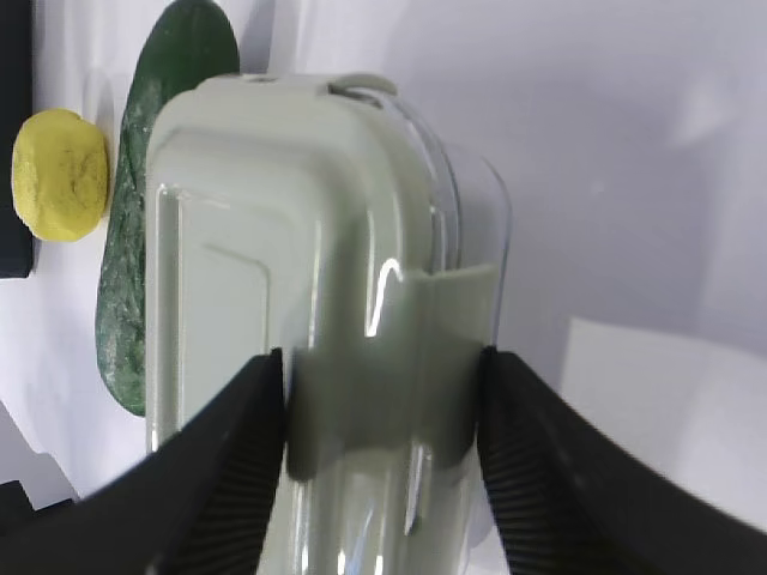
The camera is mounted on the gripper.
Would an on-camera flash light the lemon less strongly than the dark green cucumber? -> yes
Is more or less of the lemon found on the photo's left half than on its right half? -> more
If the arm is centered on the lemon and needs to be centered on the dark green cucumber, does it move right or left in the camera view? -> right
Suppose someone insists the lemon is not closer to the camera than the dark green cucumber. Are they wrong or right? -> right
If the camera pans steadily, which direction, right or left, makes the dark green cucumber drop out of view soonest? -> right
